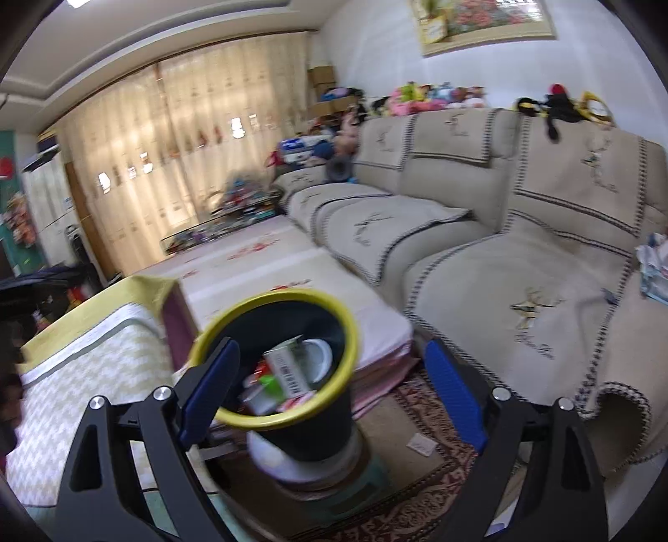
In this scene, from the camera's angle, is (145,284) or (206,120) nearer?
(145,284)

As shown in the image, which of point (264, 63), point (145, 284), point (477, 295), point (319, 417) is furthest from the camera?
point (264, 63)

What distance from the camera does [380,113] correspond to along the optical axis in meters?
1.758

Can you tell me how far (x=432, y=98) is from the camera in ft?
4.092

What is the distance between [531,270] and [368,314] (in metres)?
0.635

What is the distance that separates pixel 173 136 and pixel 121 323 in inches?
104.76

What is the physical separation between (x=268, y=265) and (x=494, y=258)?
1260mm

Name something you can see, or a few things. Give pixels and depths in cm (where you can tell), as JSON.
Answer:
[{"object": "carton", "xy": [288, 366], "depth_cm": 31.9}, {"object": "sofa", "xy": [543, 271], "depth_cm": 58.0}, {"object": "patterned dark red rug", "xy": [421, 496]}]

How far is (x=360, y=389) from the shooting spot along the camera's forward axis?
2.781 ft

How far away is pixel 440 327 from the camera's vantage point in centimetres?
66.5

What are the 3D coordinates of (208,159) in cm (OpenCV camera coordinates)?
(-132.0, -122.5, 233.0)

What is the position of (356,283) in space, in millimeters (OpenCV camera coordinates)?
(115, 46, 1222)

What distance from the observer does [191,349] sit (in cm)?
61.6

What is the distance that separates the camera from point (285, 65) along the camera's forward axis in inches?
82.48

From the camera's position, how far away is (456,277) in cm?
66.9

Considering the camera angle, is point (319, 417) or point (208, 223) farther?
point (208, 223)

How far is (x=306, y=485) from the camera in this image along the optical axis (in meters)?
0.344

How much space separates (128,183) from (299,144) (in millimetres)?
1906
